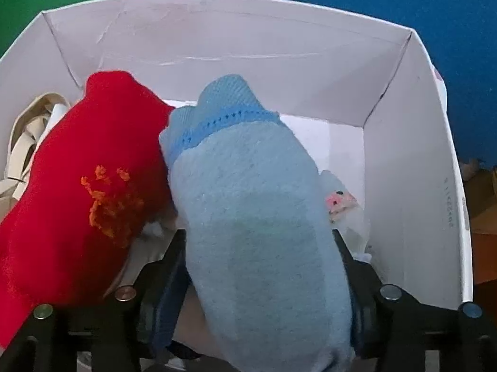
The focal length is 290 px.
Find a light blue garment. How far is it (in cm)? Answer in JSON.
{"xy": [264, 265], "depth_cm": 7.9}
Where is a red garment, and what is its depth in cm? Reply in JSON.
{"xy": [97, 183], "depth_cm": 8.8}
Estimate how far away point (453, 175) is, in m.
0.109
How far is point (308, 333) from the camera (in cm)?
7.0
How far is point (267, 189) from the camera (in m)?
0.084
